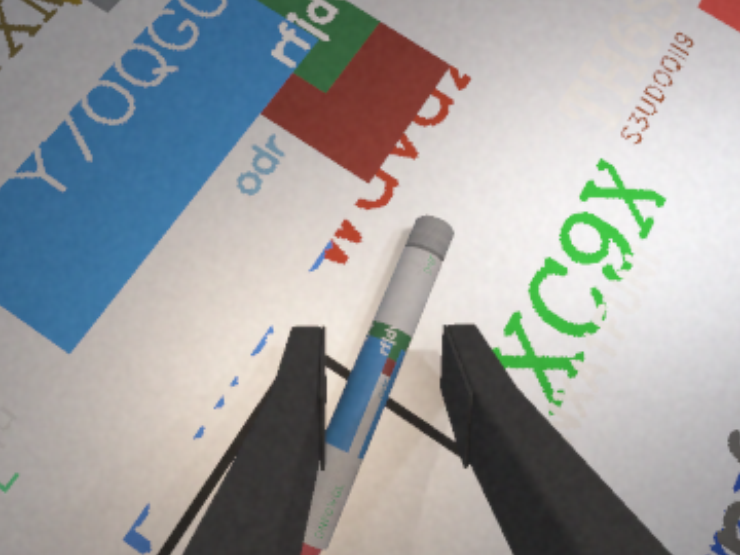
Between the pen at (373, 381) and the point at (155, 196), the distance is six centimetres.
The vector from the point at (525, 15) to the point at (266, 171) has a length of eight centimetres.
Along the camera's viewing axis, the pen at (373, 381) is thirteen centimetres out.
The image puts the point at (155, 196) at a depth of fourteen centimetres.
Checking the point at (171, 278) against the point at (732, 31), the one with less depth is the point at (171, 278).
